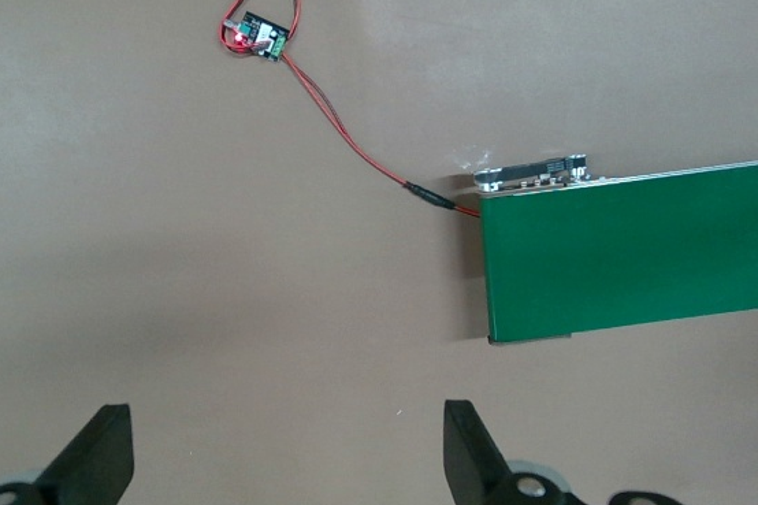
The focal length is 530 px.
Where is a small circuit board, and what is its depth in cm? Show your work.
Pixel: (267, 37)
Edges: (237, 26), (283, 47)
Size in the image = √((283 − 237)² + (47 − 26)²) = 51 px
Physical size ≈ 5.2 cm
Depth = focal length × physical size / size in the image = 530 × 5.2 / 51 = 54.0 cm
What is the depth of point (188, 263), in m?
0.588
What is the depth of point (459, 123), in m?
0.570
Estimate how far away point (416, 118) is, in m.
0.568
